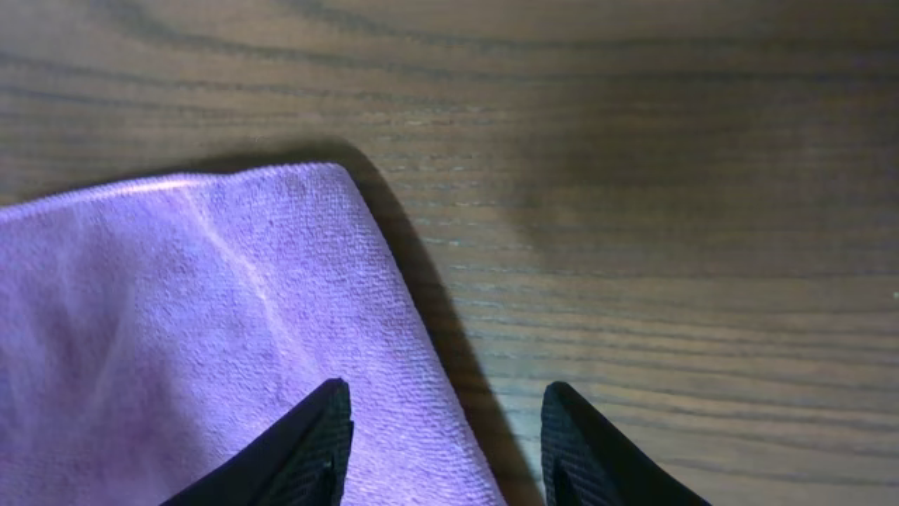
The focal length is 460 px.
Compute the depth of the purple cloth at (204, 293) in camera coordinates.
A: 19.3 cm
B: 5.9 cm
C: 8.8 cm
D: 13.0 cm
A
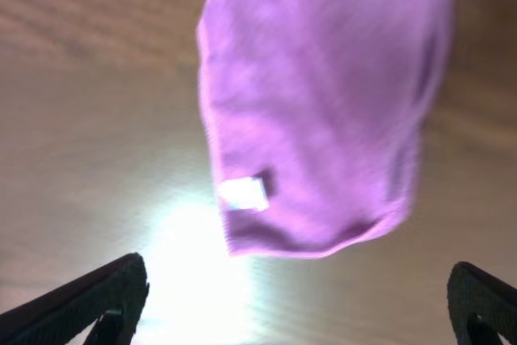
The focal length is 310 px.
Compute the depth of the purple cloth at (323, 68) in camera coordinates.
A: 10.0 cm
B: 21.5 cm
C: 46.4 cm
B
